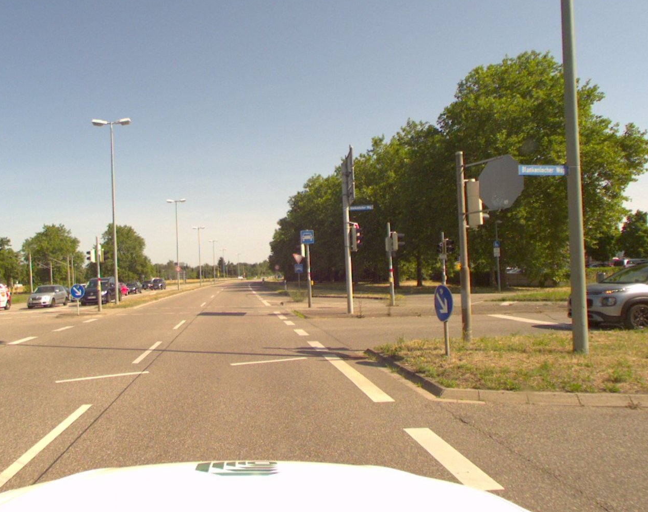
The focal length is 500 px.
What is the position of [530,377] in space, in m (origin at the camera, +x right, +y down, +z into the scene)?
(2.48, 1.52, 6.87)

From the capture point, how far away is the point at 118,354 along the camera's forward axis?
30.5 ft

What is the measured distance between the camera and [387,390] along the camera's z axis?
6.74 m

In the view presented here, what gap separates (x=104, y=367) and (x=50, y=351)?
263 centimetres

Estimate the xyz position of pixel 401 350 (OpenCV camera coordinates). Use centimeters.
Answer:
(124, 164, 912)

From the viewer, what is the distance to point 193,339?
38.8 feet

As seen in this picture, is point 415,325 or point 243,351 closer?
point 243,351

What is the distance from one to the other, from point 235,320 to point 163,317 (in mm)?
3461

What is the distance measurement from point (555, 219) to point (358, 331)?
25.0m

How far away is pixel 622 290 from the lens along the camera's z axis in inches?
512

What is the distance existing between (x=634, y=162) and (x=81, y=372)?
3591 cm

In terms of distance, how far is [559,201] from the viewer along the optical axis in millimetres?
34098

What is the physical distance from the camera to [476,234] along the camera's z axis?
1393 inches

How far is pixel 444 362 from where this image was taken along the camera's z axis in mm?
7818

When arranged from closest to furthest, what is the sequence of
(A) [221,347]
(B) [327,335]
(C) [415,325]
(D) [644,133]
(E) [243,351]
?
(E) [243,351] < (A) [221,347] < (B) [327,335] < (C) [415,325] < (D) [644,133]

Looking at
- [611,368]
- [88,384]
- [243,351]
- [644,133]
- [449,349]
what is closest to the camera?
[88,384]

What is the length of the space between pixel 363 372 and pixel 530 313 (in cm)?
1226

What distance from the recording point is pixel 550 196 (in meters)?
34.6

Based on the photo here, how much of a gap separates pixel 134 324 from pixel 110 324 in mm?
889

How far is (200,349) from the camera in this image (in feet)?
33.6

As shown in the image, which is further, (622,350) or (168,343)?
(168,343)

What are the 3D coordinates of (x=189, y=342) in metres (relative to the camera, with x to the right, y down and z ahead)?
(-3.19, 1.99, 11.15)
